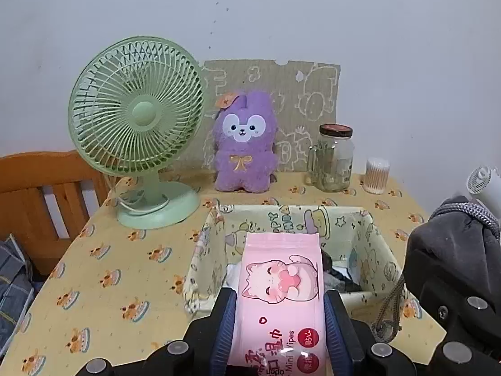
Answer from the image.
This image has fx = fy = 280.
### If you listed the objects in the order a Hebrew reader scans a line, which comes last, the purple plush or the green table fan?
the green table fan

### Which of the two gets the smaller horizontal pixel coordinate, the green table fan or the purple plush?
the green table fan

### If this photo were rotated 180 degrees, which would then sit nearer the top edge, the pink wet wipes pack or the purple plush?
the pink wet wipes pack

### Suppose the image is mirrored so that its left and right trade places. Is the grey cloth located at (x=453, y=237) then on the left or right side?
left

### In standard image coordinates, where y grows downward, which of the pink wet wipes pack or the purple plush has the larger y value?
the pink wet wipes pack

